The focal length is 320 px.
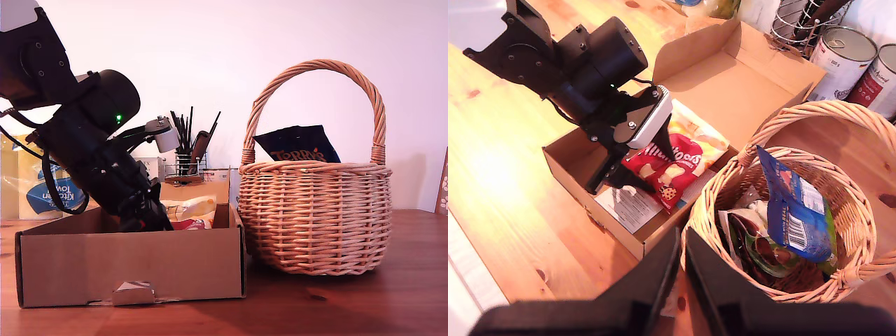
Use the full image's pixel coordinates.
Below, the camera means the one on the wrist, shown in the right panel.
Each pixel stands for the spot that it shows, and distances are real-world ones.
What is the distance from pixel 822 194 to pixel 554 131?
1.378 feet

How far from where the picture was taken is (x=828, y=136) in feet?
1.96

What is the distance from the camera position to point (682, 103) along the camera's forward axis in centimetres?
51.7

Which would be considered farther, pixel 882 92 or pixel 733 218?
pixel 882 92

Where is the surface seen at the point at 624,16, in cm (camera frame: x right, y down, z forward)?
(-10.8, -35.0, 74.5)

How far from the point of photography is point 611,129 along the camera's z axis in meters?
0.36

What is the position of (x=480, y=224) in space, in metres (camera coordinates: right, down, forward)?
(-0.255, 0.075, 0.431)

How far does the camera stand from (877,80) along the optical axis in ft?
1.86

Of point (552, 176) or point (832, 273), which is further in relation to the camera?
point (552, 176)

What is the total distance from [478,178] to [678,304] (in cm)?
33.7

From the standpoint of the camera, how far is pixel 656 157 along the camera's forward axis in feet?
1.47

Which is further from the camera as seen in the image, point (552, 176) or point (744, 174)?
point (552, 176)

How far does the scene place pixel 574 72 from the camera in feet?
1.01

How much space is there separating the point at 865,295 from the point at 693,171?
0.940 ft

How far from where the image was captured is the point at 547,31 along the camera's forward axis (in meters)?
0.31

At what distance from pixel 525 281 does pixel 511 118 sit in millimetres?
281

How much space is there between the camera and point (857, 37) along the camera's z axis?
589mm
